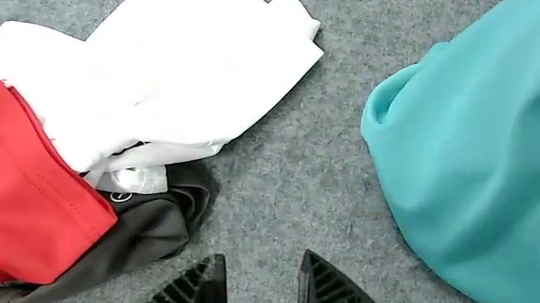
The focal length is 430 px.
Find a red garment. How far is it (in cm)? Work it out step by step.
Position in the image: (27, 216)
Opposite edges: (33, 114), (33, 282)
Size in the image = 282 - 114 = 168 px
Actual size: about 9.2 cm
Depth = focal length * actual size / size in the image = 430 * 9.2 / 168 = 23.5 cm
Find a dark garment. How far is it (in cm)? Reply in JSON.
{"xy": [154, 225], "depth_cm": 25.2}
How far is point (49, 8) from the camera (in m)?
0.33
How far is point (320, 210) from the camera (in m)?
0.28
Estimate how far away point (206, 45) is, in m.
0.30
